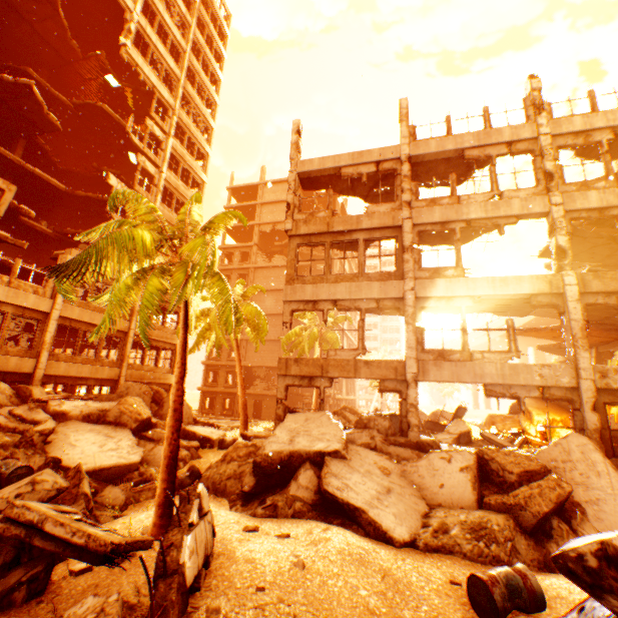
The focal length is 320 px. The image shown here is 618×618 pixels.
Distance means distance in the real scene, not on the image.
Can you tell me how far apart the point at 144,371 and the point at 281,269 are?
21684 millimetres

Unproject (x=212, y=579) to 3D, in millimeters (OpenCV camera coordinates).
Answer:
(-1409, 3946, 4703)

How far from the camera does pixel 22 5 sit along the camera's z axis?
18.9 m

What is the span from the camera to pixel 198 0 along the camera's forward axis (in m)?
28.6

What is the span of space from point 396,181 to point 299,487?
11.9m

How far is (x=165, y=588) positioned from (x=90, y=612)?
887 millimetres

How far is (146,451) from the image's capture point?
476 inches

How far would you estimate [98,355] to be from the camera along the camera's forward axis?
18.8 metres

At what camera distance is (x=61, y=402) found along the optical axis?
12.9 m

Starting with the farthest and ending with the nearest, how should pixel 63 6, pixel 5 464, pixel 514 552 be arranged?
pixel 63 6 → pixel 5 464 → pixel 514 552

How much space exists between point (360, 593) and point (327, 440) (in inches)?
177

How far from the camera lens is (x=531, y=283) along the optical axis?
10933 millimetres

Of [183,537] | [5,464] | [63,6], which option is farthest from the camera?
[63,6]

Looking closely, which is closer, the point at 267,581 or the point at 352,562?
the point at 267,581

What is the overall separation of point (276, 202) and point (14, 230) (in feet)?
92.1

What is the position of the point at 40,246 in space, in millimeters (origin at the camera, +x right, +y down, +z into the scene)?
(-20027, -4658, 23615)

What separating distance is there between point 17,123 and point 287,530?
27.9 meters

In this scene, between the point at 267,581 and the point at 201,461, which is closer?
the point at 267,581

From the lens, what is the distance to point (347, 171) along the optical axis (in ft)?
46.6

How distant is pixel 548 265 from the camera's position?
2297 cm

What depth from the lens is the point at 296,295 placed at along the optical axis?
519 inches

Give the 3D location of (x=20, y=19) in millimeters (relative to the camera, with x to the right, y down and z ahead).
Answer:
(-18029, -18101, 19641)

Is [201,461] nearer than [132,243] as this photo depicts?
No
